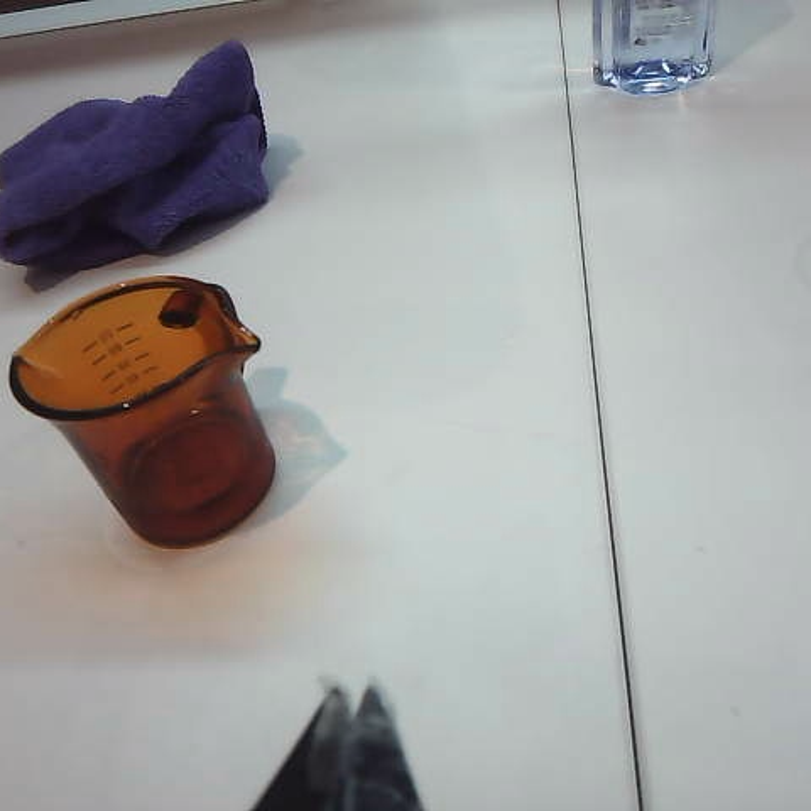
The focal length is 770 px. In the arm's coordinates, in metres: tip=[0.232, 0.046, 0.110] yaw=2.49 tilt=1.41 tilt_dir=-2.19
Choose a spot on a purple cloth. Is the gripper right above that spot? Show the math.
Purple cloth: pixel (108, 176)
Going straight down, the gripper lands: below the picture
Offset right in the picture ~ -0.146 m
Offset up in the picture ~ 0.271 m
Picture right, in the arm's axes = (cos(yaw), sin(yaw)) = (cos(2.49), sin(2.49)) = (-0.795, 0.606)
Picture up, in the arm's axes = (-sin(yaw), cos(yaw)) = (-0.606, -0.795)
Move = offset right * picture right + offset up * picture up = -0.146 * (-0.795, 0.606) + 0.271 * (-0.606, -0.795) = (-0.048, -0.304) m
Goal = tip + move = (0.232, 0.046) + (-0.048, -0.304) = (0.184, -0.258) m
Distance to move = sqrt((-0.048)**2 + (-0.304)**2) = 0.308 m
Lined up (within 0.02 m)? 0.308 >= 0.02, so no
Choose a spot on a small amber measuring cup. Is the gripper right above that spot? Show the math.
Small amber measuring cup: pixel (136, 370)
Going straight down, the gripper lands: below the picture
Offset right in the picture ~ -0.092 m
Offset up in the picture ~ 0.136 m
Picture right, in the arm's axes = (cos(yaw), sin(yaw)) = (cos(2.49), sin(2.49)) = (-0.795, 0.606)
Picture up, in the arm's axes = (-sin(yaw), cos(yaw)) = (-0.606, -0.795)
Move = offset right * picture right + offset up * picture up = -0.092 * (-0.795, 0.606) + 0.136 * (-0.606, -0.795) = (-0.009, -0.164) m
Goal = tip + move = (0.232, 0.046) + (-0.009, -0.164) = (0.223, -0.118) m
Distance to move = sqrt((-0.009)**2 + (-0.164)**2) = 0.164 m
Lined up (within 0.02 m)? 0.164 >= 0.02, so no
